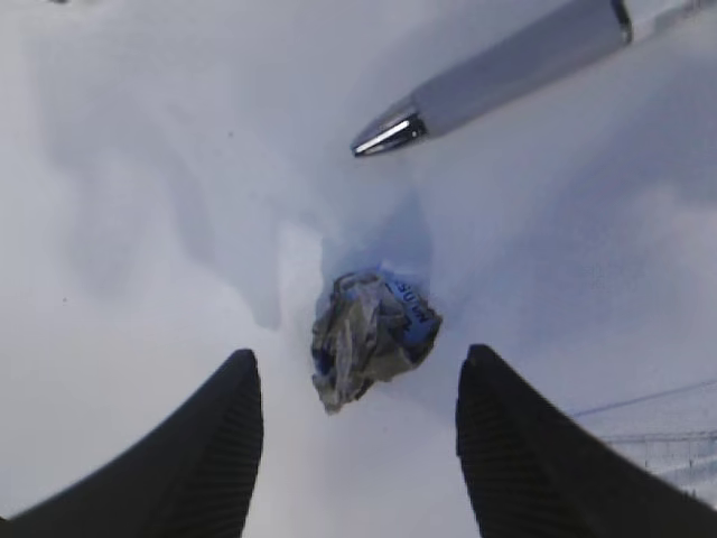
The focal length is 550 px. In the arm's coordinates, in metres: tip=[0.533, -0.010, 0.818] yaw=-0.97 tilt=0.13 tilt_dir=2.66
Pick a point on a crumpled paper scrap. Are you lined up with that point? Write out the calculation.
Crumpled paper scrap: at (370, 337)
Where the gripper would land: (357, 347)
Error right in the picture ≈ 0.003 m
Error up in the picture ≈ 0.002 m
Picture right, in the arm's axes = (cos(yaw), sin(yaw)) = (cos(-0.97), sin(-0.97)) = (0.565, -0.825)
Picture up, in the arm's axes = (-sin(yaw), cos(yaw)) = (0.825, 0.565)
Move = error right * picture right + error up * picture up = 0.003 * (0.565, -0.825) + 0.002 * (0.825, 0.565) = (0.003, -0.001) m
New position = tip + move = (0.533, -0.010) + (0.003, -0.001) = (0.536, -0.011) m
Length of the move = sqrt(0.003^2 + (-0.001)^2) = 0.003 m
Lined up (within 0.02 m)? 0.003 < 0.02, so yes
